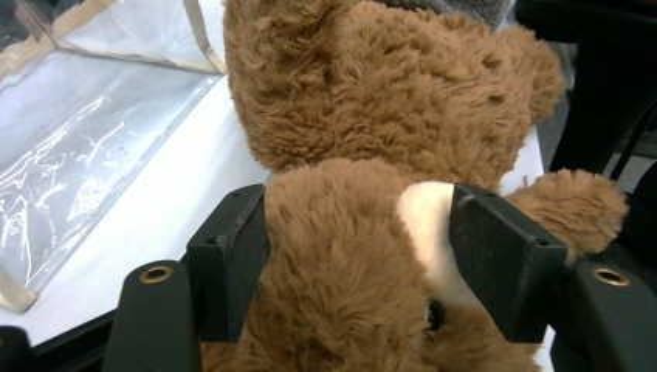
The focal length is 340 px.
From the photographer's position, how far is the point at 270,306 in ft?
0.298

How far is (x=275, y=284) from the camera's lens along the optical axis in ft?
0.301

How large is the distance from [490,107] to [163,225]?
212 mm

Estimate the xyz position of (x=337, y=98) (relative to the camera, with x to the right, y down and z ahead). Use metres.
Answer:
(0.004, -0.044, 0.170)

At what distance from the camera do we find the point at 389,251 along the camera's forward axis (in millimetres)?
95

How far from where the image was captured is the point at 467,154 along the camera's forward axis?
0.162 metres

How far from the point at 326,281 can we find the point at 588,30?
0.399 meters

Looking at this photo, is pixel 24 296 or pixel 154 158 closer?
pixel 24 296

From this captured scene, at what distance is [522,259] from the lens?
69 millimetres

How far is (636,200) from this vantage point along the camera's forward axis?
0.994 ft

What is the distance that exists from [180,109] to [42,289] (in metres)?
0.168

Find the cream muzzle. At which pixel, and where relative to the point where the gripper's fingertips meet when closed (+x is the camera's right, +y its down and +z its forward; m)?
[425, 231], offset (0.019, 0.006, -0.013)

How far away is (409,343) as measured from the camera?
0.088 m

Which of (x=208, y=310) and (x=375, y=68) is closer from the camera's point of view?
(x=208, y=310)

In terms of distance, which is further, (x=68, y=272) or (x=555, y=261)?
(x=68, y=272)

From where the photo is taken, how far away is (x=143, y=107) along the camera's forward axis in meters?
0.303

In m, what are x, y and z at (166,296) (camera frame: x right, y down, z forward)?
(-0.028, 0.019, 0.058)

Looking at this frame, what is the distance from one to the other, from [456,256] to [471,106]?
9.6 centimetres
